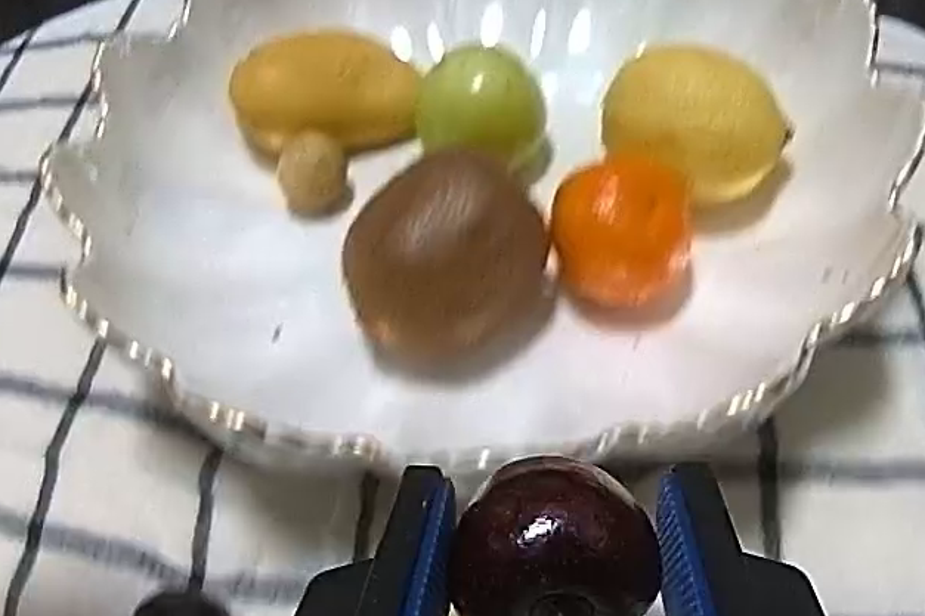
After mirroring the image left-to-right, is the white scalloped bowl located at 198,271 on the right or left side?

Right.

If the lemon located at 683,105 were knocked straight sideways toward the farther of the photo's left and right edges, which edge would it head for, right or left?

Left.

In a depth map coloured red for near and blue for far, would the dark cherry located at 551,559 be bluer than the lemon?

No.

